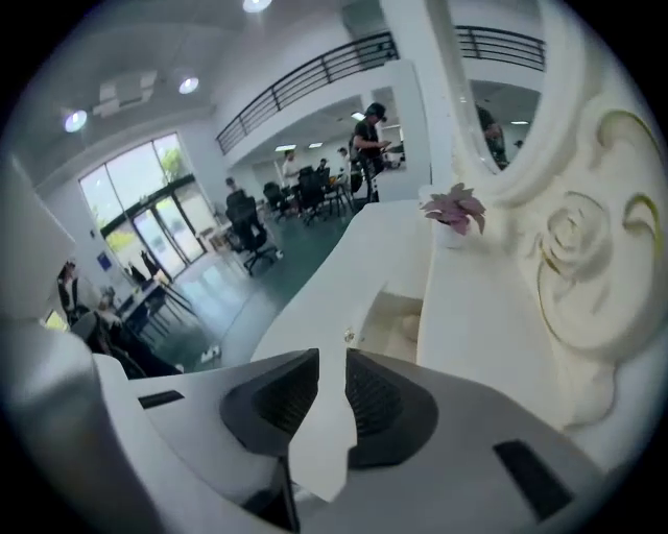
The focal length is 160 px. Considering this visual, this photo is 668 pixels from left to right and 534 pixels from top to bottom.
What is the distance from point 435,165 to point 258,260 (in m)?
2.77

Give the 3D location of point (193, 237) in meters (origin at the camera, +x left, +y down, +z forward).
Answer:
(4.609, -1.070, 4.091)

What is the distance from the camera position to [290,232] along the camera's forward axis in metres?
3.32

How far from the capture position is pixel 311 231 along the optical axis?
2.97 m

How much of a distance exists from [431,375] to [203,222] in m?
6.22

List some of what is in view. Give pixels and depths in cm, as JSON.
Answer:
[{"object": "drawer", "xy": [402, 319], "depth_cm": 22.3}]

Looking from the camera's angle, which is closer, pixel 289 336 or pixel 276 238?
pixel 289 336

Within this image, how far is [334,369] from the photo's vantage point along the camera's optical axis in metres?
0.22

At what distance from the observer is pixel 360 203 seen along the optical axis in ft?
9.74

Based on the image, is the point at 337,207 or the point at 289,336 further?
the point at 337,207

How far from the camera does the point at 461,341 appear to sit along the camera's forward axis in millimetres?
114

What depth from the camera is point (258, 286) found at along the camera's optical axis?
199.8 centimetres

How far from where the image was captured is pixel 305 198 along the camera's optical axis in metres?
3.22

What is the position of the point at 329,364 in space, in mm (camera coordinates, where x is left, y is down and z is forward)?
(8, 150, 227)

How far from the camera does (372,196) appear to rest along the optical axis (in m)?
2.12

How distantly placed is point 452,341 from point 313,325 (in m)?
0.24

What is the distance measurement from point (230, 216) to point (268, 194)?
257.8cm
